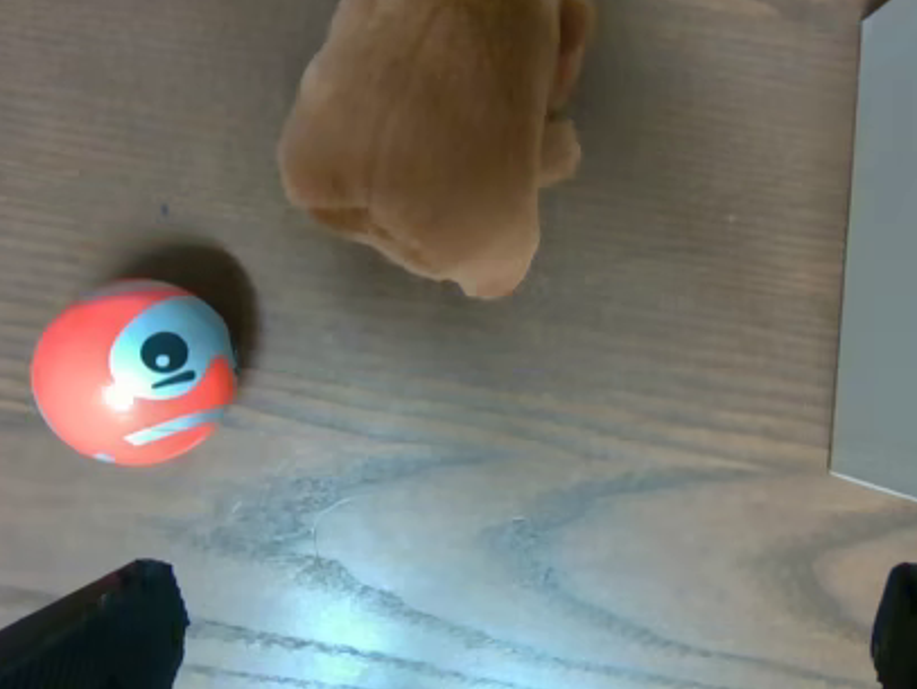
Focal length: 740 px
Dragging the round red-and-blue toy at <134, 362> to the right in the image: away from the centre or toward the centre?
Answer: toward the centre
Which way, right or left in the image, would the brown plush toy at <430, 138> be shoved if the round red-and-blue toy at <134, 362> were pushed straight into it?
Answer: right
